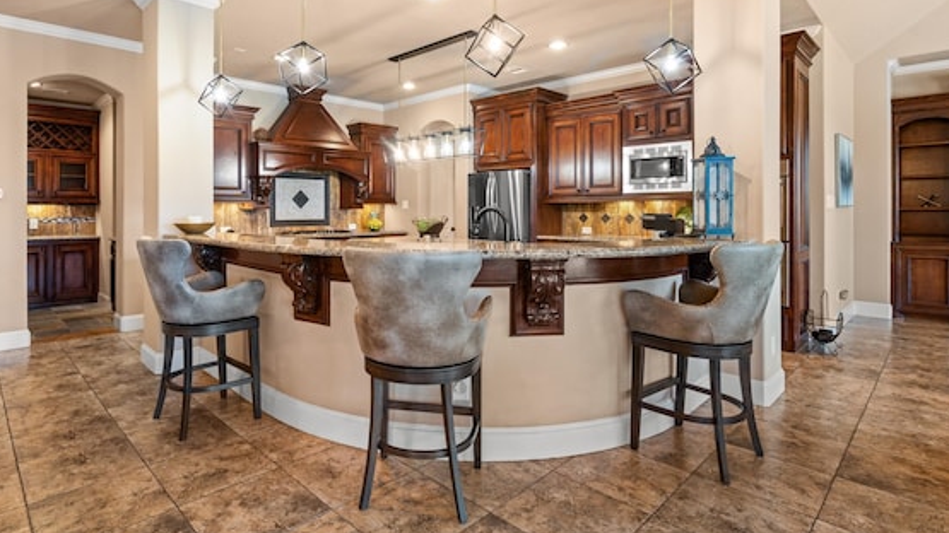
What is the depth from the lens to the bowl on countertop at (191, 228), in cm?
370.9
